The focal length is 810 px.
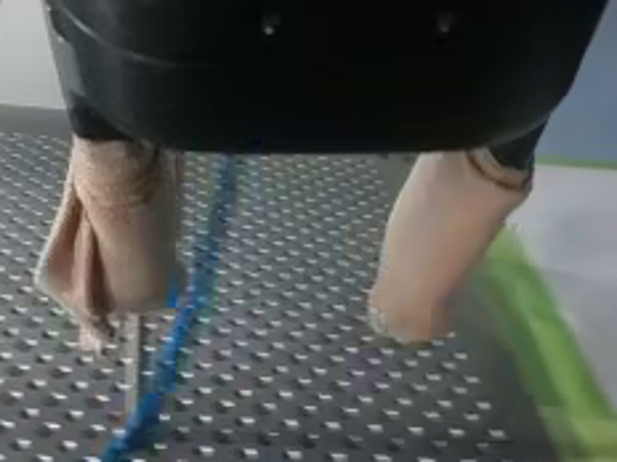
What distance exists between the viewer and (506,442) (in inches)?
15.51

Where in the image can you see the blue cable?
[131,436]

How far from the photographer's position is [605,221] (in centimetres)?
64.3

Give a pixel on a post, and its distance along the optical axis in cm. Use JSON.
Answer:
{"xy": [136, 362], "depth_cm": 34.4}

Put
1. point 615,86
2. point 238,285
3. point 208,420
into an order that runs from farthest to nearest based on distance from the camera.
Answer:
point 615,86, point 238,285, point 208,420

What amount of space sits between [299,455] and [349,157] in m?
0.349

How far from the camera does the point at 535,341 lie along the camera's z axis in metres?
0.476

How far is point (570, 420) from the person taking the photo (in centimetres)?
41.6

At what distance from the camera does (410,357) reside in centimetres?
44.3

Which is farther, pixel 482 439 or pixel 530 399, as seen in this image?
pixel 530 399

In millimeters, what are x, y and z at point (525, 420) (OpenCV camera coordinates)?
(106, 94, 411)

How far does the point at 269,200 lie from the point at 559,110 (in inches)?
15.79

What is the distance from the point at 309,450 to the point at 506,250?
0.257 meters

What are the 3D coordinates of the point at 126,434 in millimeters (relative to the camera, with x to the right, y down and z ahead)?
(-82, 92, 359)

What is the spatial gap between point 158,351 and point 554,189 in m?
0.401

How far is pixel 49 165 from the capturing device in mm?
588

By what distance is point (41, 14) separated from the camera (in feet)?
3.517

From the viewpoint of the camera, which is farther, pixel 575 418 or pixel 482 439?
pixel 575 418

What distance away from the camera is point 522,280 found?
53.5 centimetres
